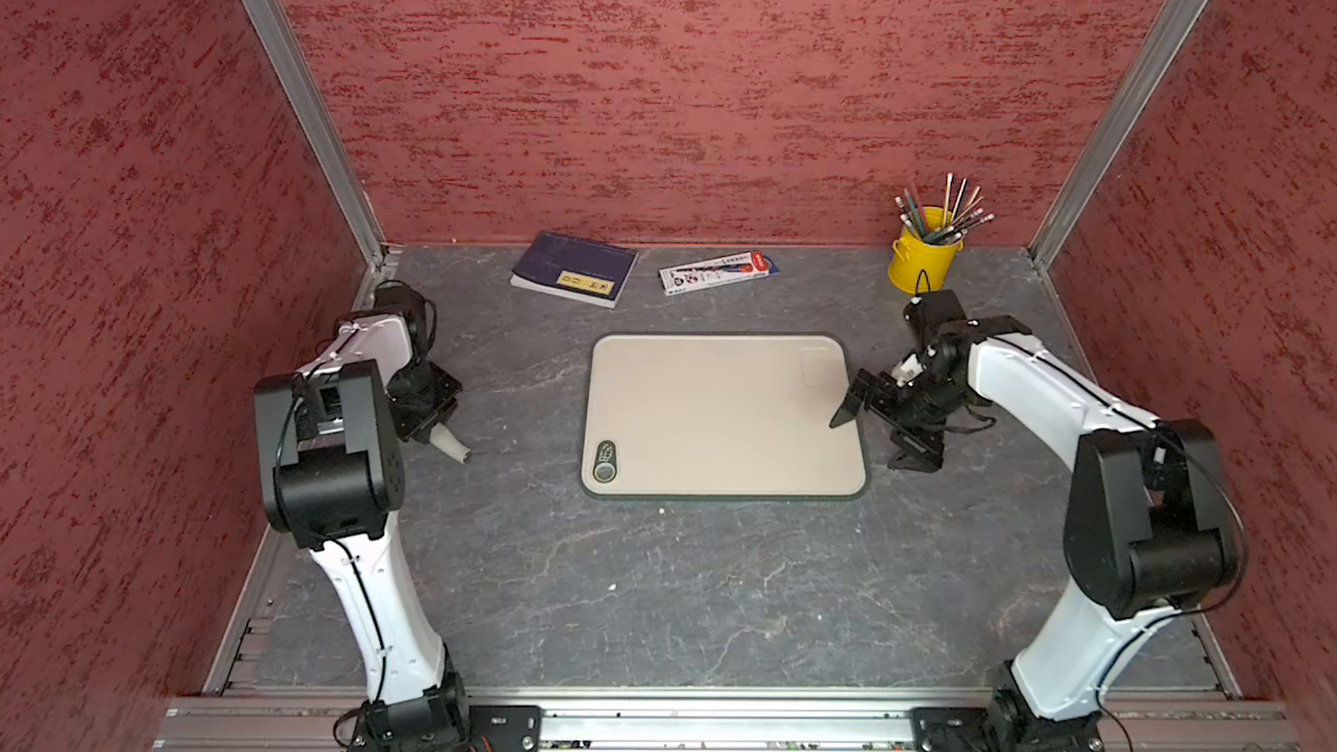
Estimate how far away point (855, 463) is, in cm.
96.8
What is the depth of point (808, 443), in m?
0.995
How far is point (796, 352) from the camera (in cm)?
108.7
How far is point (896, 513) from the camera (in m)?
0.930
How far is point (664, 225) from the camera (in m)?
1.242
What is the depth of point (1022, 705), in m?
0.657
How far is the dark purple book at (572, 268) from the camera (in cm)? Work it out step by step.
Opposite edges: (521, 256), (624, 281)
True size ≈ 18.9 cm
Apparent size = √((624 - 521)² + (281 - 256)²) = 106 px
Focal length ≈ 700 px
Depth = focal length × true size / apparent size = 700 × 18.9 / 106 = 124.8 cm
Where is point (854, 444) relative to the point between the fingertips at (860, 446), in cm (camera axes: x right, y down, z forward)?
1.0, 1.1, 7.0
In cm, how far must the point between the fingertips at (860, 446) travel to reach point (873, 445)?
8.4
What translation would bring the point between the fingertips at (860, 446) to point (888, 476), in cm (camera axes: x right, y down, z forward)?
5.1, 5.0, 4.8
